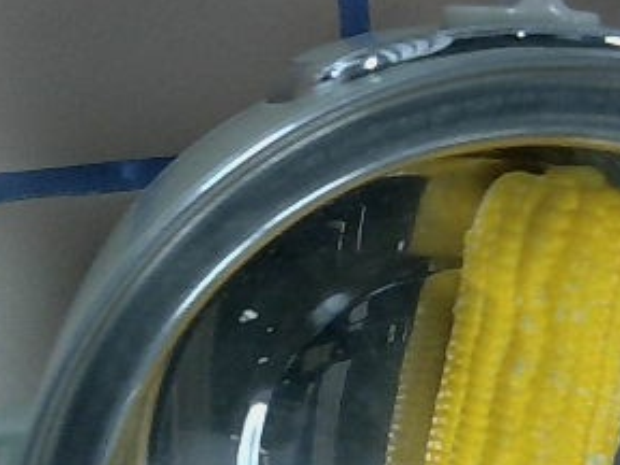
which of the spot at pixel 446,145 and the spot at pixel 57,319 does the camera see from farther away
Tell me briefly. Probably the spot at pixel 57,319.
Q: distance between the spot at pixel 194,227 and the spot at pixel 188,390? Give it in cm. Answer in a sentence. That's roughly 8.6 cm.
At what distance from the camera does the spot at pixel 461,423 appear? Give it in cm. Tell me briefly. Close to 24.6 cm.
